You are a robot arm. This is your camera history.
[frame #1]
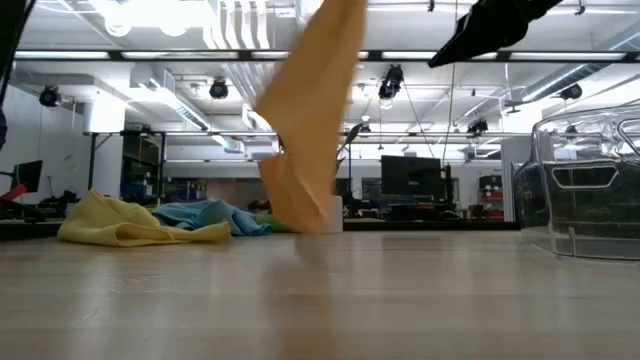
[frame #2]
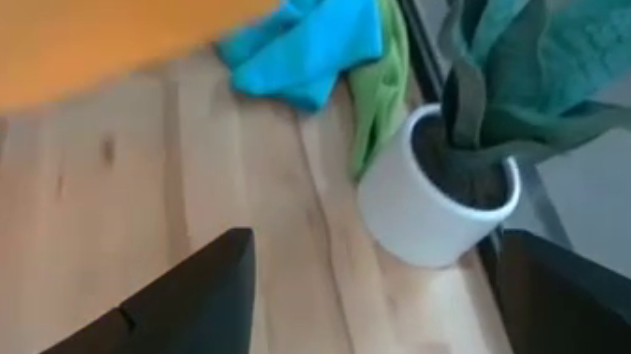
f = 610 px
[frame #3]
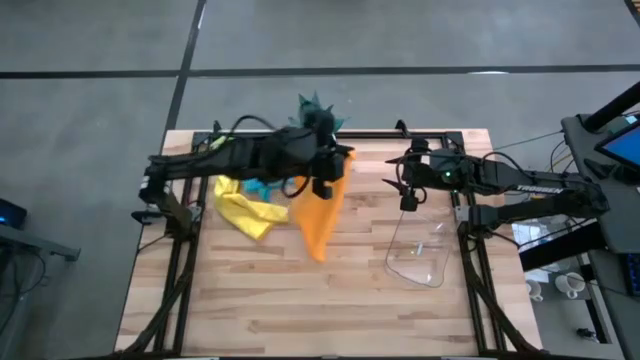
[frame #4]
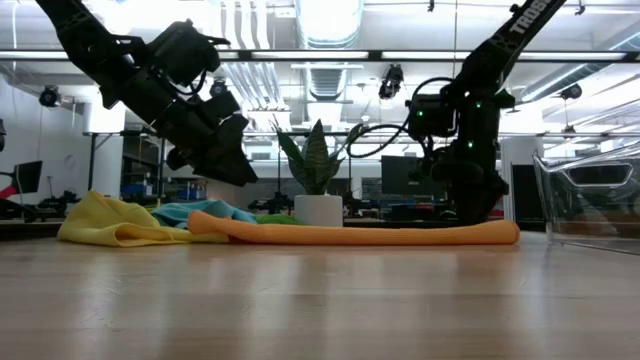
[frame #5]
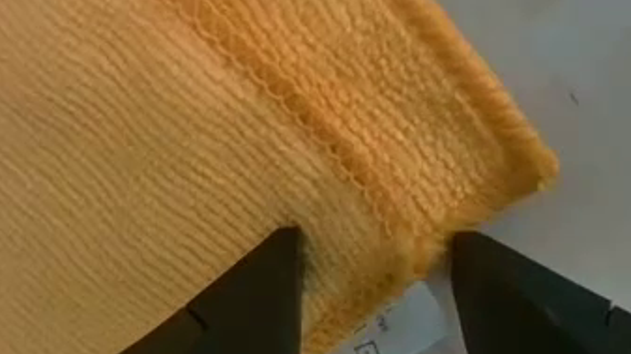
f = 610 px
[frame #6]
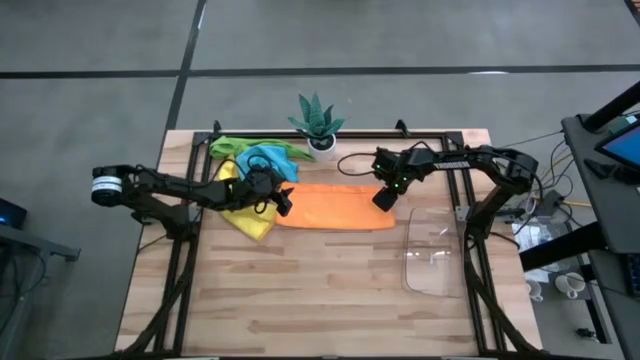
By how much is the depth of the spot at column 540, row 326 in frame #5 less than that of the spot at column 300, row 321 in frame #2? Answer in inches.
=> 12.4 inches.
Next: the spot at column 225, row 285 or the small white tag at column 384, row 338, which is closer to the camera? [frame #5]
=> The spot at column 225, row 285.
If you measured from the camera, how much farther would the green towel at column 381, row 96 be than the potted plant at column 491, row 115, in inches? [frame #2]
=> About 5.1 inches.
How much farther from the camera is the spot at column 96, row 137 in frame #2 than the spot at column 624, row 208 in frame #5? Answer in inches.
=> 11.6 inches.
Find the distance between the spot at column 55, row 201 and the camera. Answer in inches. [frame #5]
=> About 4.5 inches.
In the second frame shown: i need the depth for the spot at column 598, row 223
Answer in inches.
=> About 79.6 inches.
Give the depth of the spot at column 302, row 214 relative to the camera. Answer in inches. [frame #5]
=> About 4.2 inches.
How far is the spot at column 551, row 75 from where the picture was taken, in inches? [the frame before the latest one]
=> About 4.0 inches.
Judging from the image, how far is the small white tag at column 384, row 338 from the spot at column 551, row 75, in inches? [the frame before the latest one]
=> About 2.2 inches.
